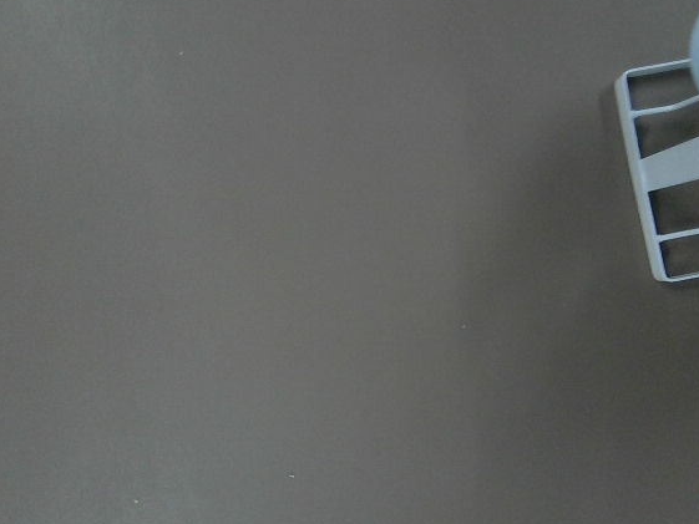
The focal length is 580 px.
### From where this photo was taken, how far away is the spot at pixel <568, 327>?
About 0.365 metres.

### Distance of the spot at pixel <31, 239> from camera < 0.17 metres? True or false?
False.

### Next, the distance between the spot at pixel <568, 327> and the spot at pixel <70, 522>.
About 0.359 metres.

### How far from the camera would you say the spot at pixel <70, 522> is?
About 0.395 metres.

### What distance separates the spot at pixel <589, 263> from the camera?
About 0.364 metres.

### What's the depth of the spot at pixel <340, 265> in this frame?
About 0.379 metres.

